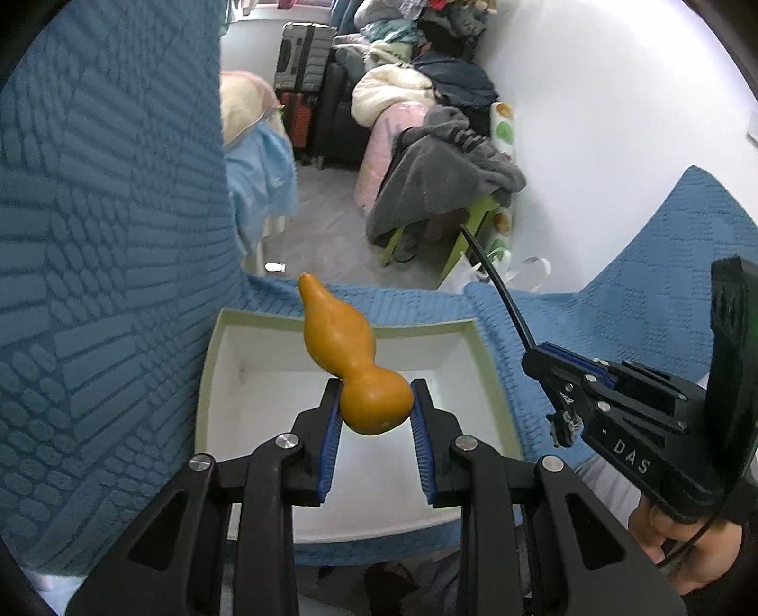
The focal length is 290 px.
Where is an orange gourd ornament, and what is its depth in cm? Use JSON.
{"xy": [374, 398], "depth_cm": 9.9}
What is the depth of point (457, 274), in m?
0.78
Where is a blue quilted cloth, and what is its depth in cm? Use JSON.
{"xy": [138, 304], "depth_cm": 12.1}
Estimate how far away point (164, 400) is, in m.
0.14
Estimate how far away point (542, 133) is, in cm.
76.1
